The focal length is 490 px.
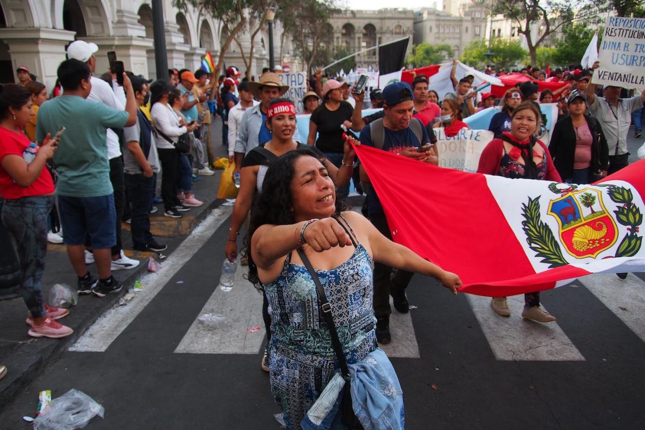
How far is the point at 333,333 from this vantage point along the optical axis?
207cm

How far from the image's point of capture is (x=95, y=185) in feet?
14.5

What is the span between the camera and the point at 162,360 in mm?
3980

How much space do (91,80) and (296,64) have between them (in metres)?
59.6

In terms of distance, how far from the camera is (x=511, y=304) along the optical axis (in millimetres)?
4984

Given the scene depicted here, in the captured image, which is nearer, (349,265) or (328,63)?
(349,265)

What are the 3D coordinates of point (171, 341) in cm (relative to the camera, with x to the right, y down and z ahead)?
(-131, 110, 426)

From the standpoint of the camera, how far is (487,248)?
369 cm

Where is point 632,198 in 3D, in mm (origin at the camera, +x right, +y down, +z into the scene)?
(2315, -122, 3674)

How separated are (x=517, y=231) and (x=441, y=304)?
1.50 metres

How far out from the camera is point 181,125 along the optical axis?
7379 millimetres

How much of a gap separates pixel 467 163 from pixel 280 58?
3519 centimetres

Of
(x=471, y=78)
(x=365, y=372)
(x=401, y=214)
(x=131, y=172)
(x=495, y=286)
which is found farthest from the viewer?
(x=471, y=78)

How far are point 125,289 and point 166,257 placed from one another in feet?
3.79

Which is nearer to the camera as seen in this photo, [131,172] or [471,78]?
[131,172]

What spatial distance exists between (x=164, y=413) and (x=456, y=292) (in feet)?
7.10

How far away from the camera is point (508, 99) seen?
6641 millimetres

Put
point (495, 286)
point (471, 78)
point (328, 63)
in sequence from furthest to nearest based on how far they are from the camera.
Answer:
1. point (328, 63)
2. point (471, 78)
3. point (495, 286)

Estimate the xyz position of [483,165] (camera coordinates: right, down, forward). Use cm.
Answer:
(146, -44, 446)

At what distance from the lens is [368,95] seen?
1850cm

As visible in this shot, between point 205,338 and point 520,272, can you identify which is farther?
point 205,338

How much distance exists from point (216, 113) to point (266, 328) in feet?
84.5

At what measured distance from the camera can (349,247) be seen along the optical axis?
7.18 ft
